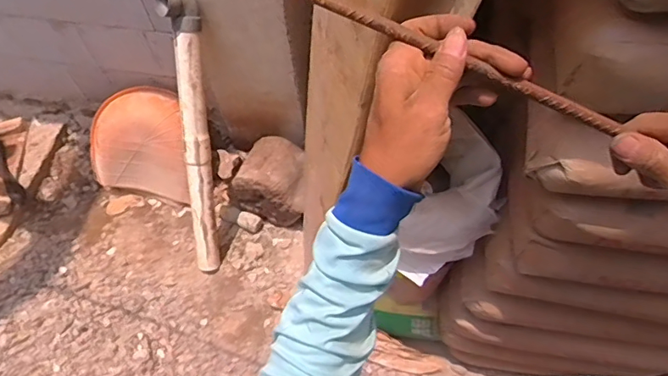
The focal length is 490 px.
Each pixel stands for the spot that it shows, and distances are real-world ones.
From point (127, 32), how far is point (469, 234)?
48.11 inches

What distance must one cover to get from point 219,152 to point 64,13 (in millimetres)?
679

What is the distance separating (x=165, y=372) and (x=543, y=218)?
1.15 meters

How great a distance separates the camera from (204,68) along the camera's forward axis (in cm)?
159.2

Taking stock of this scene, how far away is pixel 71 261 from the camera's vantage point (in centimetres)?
177.8

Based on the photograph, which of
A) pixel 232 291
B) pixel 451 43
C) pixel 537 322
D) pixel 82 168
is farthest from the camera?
pixel 82 168

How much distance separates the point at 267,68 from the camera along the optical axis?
148.9 centimetres

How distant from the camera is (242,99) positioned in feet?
5.39

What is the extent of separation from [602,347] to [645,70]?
866mm

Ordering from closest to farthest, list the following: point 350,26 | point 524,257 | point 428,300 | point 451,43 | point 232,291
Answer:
point 451,43, point 350,26, point 524,257, point 428,300, point 232,291

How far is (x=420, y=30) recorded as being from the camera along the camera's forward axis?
336 mm

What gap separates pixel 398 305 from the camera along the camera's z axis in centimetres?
138.2

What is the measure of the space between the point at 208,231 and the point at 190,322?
0.969 feet

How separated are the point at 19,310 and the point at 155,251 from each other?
0.44 m

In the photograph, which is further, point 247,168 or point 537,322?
point 247,168

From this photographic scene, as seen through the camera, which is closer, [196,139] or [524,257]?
[524,257]

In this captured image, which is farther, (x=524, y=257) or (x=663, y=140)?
(x=524, y=257)

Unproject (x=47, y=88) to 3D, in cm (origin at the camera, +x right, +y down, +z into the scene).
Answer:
(-117.6, -40.9, 200.5)

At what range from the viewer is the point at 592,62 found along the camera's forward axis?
519 mm

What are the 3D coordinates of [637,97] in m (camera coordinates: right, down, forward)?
(0.337, -0.100, 0.541)

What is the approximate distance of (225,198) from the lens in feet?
6.02

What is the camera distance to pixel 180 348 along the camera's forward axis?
58.73 inches

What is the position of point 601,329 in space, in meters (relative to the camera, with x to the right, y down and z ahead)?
(0.590, 0.313, 1.077)
